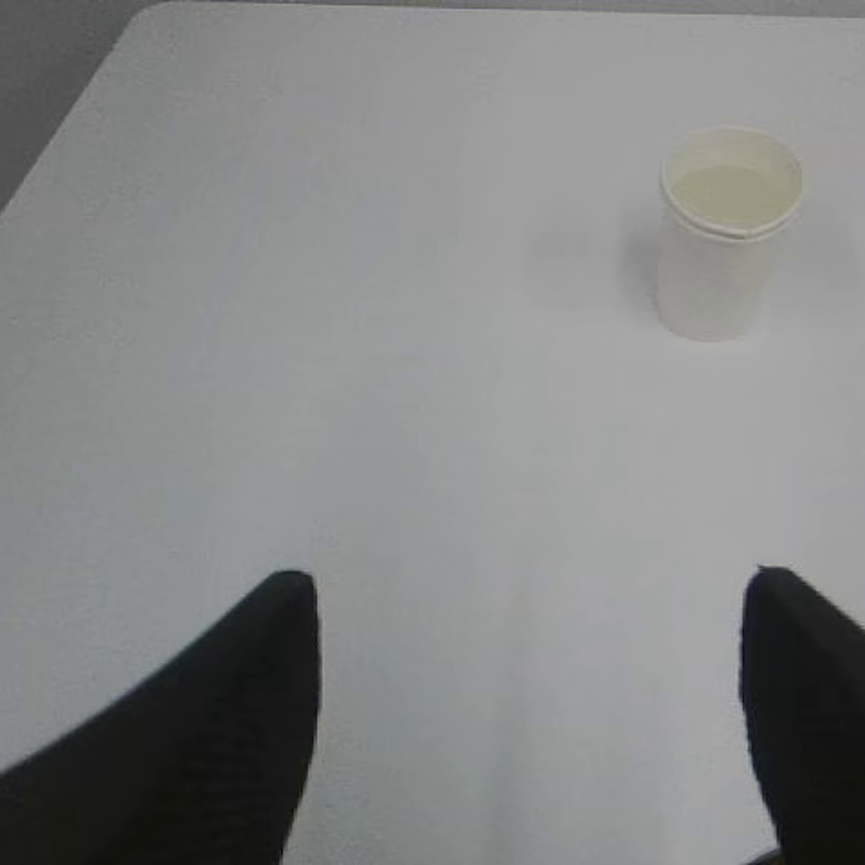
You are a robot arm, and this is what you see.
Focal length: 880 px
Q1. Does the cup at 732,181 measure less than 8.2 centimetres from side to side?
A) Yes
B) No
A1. A

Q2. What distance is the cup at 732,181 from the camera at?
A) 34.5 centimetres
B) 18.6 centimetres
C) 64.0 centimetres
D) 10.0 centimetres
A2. A

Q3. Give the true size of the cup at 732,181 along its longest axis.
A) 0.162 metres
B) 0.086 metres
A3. B

